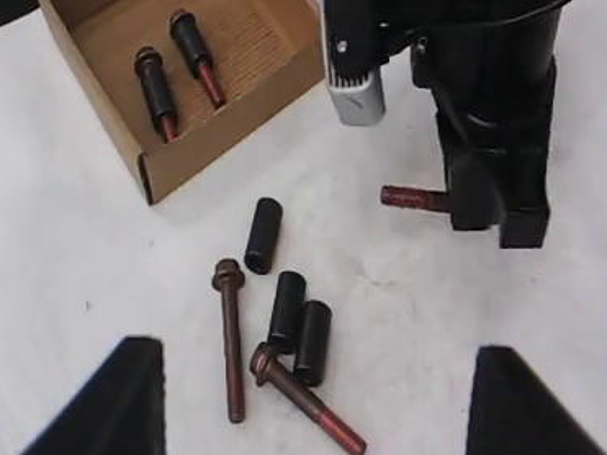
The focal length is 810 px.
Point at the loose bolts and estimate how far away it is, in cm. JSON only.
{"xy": [231, 341], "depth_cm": 39.3}
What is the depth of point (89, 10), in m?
0.54
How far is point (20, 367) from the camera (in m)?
0.40
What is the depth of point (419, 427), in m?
0.37
